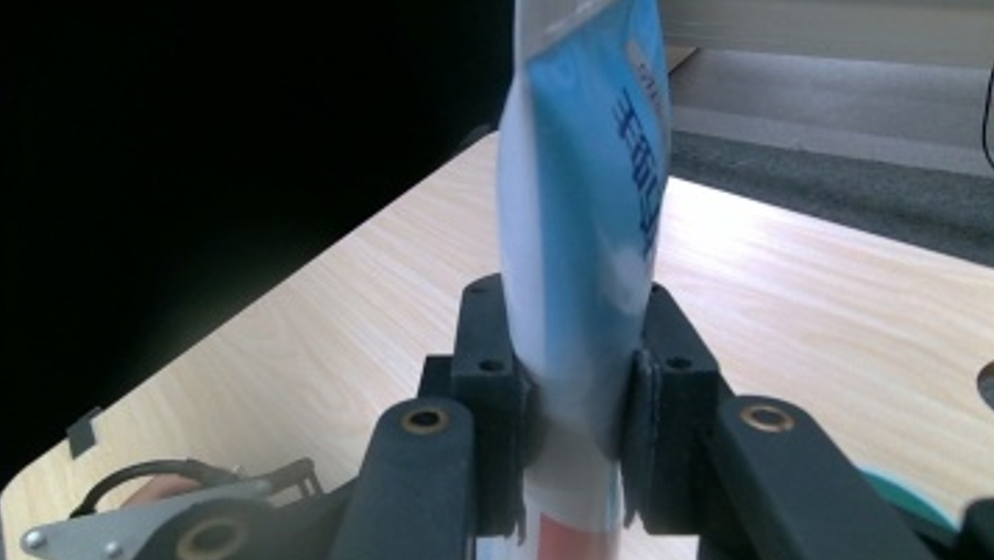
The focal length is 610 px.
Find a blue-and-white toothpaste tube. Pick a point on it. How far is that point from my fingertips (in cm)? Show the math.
Where the fingertips would meet: at (553, 321), depth ≈ 11.2 cm
Blue-and-white toothpaste tube: at (586, 112), depth ≈ 6.5 cm
Ahead = object depth - fingertip depth = 6.5 - 11.2 = -4.7 cm
Right of the fingertips ≈ 0.0 cm
Down from the fingertips ≈ -2.5 cm
Straight-line distance = √(ahead² + right² + down²) = √((-4.7)² + 0.0² + (-2.5)²) = 5.3 cm
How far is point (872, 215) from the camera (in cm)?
133.4
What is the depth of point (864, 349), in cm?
37.4
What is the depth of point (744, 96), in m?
1.839
